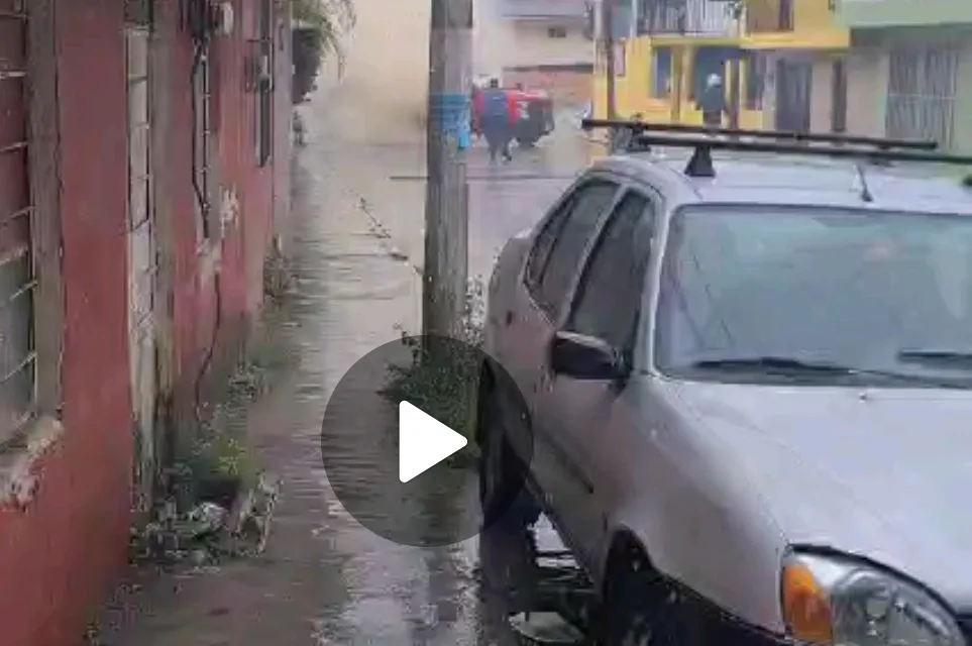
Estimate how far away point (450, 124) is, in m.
10.102
